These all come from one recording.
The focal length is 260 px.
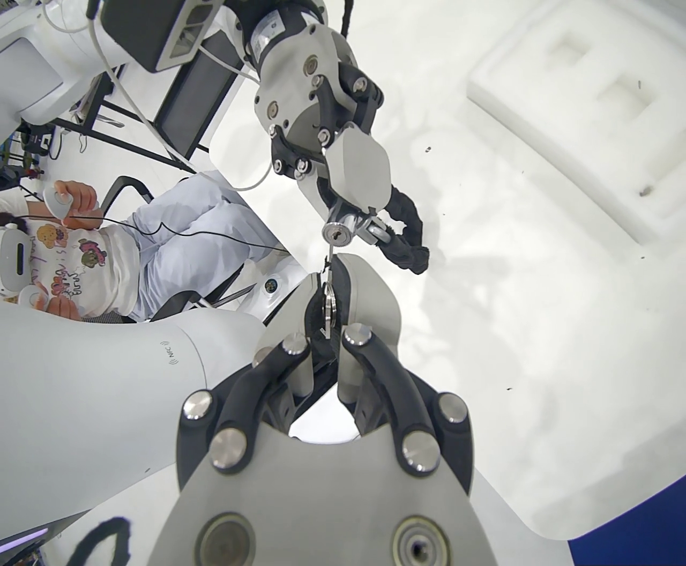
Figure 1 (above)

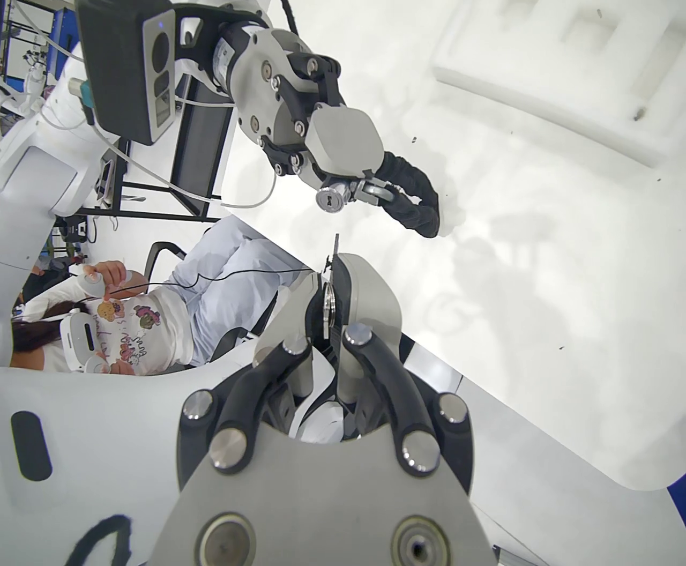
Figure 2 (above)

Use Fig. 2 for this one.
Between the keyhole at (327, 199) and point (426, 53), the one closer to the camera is the keyhole at (327, 199).
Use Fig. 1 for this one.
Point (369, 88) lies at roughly 147 millimetres from the camera.
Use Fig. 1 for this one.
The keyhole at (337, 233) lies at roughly 153 millimetres from the camera.
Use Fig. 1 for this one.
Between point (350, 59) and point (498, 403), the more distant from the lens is point (498, 403).
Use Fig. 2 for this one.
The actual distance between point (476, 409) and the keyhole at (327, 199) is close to 1109 millimetres.
